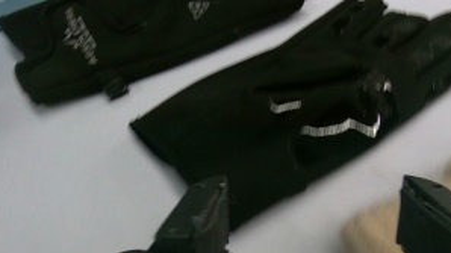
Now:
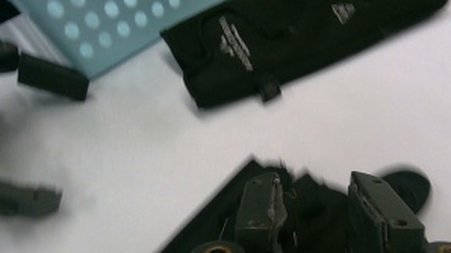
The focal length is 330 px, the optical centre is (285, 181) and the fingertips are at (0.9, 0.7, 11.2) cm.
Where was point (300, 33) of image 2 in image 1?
[151, 28]
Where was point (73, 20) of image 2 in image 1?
out of view
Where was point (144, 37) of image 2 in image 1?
out of view
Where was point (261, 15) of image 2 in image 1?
[111, 8]
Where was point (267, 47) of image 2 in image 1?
[114, 41]
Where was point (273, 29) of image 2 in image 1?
[122, 23]
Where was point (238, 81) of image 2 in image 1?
[80, 75]
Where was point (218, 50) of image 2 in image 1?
[60, 42]
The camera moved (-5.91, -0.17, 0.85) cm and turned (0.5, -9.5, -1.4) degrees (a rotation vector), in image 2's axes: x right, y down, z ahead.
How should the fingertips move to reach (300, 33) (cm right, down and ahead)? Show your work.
Match in image 1: (151, 28)
Lens distortion: small
With the camera's turn undone = (151, 28) rotated by (-0.5, 9.5, 1.4) degrees = (215, 37)
Disparity in x = 215 − 300 = -85 px
Pixels from centre = 215 − 285 = -70 px
Depth = (focal length × move right − pixels from centre × move ahead) ÷ disparity = (330 × (-5.91) − (-70) × 0.85) ÷ (-85) = (-1950.3 − (-59.5)) ÷ (-85) = -1890.8 ÷ (-85) = 22.2 cm
Right of the camera = (x − centre x) × depth ÷ focal length = (300 − 285) × 22.2 ÷ 330 = 1.0 cm
Down from the camera = (y − centre y) × depth ÷ focal length = (33 − 181) × 22.2 ÷ 330 = -10.0 cm
Offset = (right, down, depth) − fingertips = (1.0, -10.0, 22.2) − (0.9, 0.7, 11.2) = (0.1, -10.7, 11.0) cm
Is that point where the fingertips would close? no
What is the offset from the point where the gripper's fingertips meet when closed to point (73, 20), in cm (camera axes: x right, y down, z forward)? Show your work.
Match in image 1: out of view, so can't triangulate
Depth ≈ 21.5 cm
Right of the camera ≈ -14.0 cm
Down from the camera ≈ -10.6 cm
Offset = (right, down, depth) − fingertips = (-14.0, -10.6, 21.5) − (0.9, 0.7, 11.2) = (-14.9, -11.3, 10.3) cm
Is that point where the fingertips would close? no
